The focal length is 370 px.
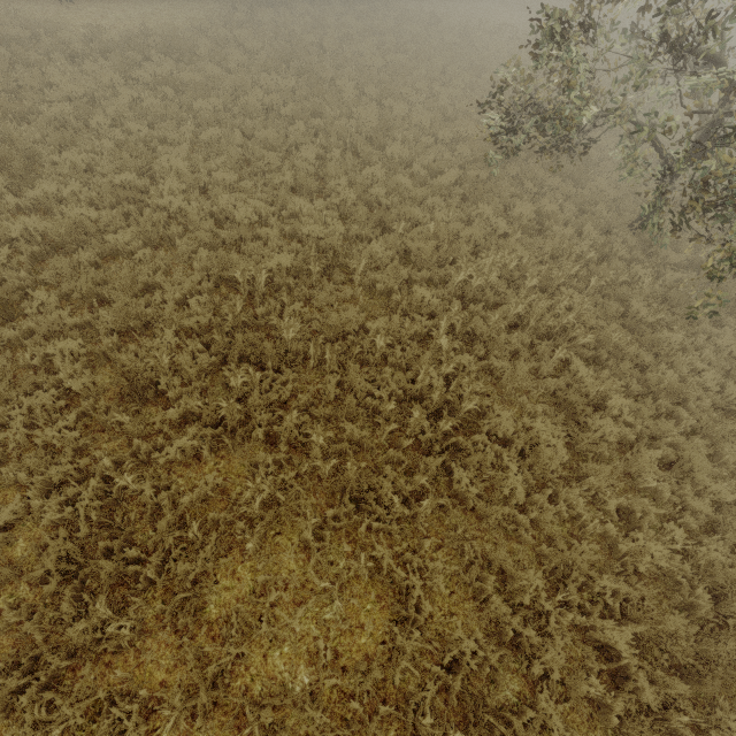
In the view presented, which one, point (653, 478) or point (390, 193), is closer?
point (653, 478)

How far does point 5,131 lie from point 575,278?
14.2 metres

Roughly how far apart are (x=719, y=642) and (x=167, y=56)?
19.8m

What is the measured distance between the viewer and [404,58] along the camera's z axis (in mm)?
16547

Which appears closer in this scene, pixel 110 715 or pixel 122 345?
pixel 110 715

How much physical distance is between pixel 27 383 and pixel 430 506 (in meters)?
6.01

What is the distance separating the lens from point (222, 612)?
4438mm

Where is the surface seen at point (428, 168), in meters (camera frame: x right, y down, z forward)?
(1.88, -6.20, 11.44)

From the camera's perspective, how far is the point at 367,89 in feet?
45.2

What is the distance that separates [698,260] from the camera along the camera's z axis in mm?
10414

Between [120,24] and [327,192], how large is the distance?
1392 cm

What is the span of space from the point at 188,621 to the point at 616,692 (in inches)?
205

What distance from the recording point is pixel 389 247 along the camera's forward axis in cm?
861

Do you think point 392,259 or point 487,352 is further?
point 392,259

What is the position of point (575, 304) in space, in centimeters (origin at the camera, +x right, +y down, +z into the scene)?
(458, -141, 812)

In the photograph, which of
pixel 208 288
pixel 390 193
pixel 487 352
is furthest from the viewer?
pixel 390 193

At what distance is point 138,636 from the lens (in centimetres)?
401

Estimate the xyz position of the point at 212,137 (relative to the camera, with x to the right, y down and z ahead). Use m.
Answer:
(-4.22, -6.25, 9.98)

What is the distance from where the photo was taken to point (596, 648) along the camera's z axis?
4871 millimetres

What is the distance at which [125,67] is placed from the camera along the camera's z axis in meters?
12.5

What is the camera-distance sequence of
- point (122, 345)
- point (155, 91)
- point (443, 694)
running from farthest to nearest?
1. point (155, 91)
2. point (122, 345)
3. point (443, 694)

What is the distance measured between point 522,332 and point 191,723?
26.4ft

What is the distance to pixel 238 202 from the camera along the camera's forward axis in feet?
27.8
